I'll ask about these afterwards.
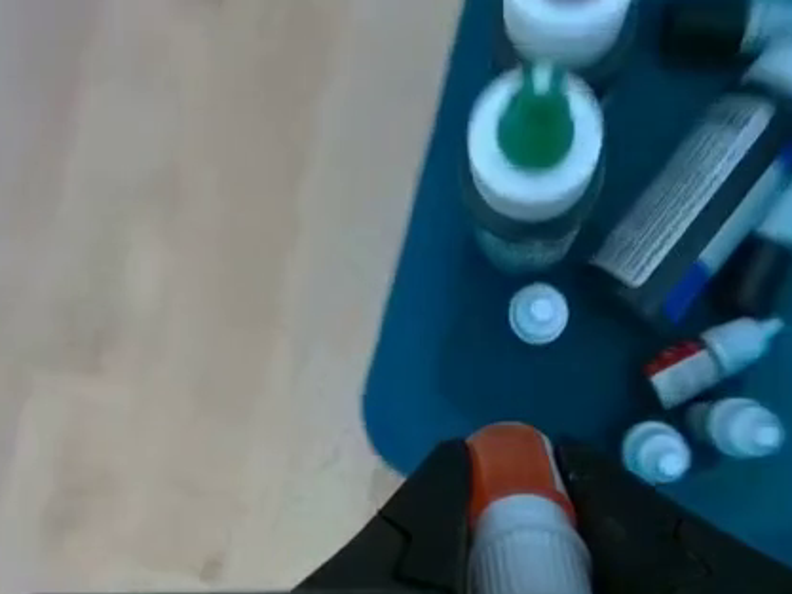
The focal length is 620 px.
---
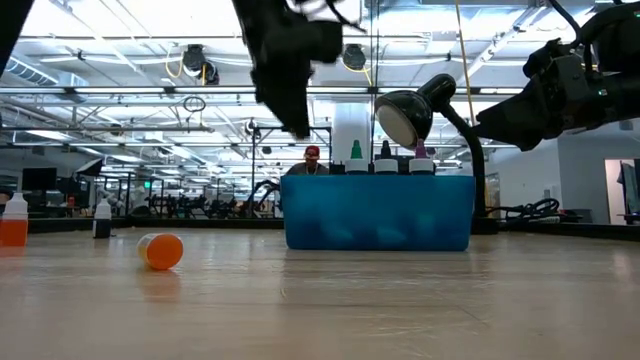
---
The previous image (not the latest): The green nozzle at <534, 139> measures 16 millimeters across.
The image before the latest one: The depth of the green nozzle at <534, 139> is 136 millimeters.
